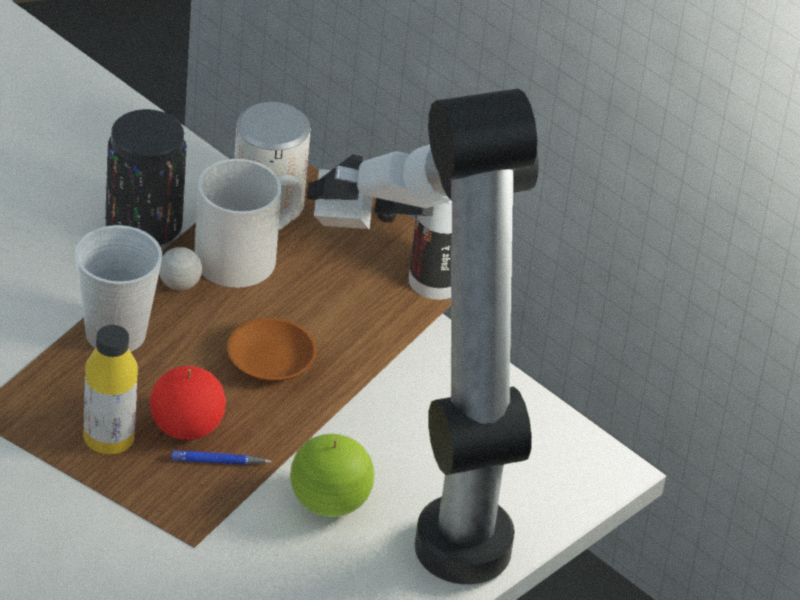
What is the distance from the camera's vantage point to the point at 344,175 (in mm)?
3266

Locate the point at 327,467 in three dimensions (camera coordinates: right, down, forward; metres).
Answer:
(-0.067, 0.154, 3.158)

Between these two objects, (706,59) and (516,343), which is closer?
(706,59)

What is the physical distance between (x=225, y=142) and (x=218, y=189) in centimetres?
77.4

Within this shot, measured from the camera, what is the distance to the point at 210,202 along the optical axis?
3.366 m

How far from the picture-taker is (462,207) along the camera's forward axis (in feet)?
9.691

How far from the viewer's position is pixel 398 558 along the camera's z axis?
317.4 cm

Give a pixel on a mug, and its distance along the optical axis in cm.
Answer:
(241, 221), 336.5 cm

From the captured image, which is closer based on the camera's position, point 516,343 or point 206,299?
point 206,299

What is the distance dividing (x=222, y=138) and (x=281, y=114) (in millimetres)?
754

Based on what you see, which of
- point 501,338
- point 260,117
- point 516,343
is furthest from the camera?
point 516,343

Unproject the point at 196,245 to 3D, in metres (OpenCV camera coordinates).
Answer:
(-0.203, -0.054, 3.425)

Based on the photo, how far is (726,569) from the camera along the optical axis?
3.870m

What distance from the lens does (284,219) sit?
3.461 m

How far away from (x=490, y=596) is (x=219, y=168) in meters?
0.548

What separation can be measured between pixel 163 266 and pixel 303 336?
158 mm

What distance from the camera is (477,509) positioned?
311.3cm

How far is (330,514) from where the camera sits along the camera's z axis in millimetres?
3179

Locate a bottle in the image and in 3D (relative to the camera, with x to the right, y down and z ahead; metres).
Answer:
(110, 392), at (-0.268, 0.086, 3.185)
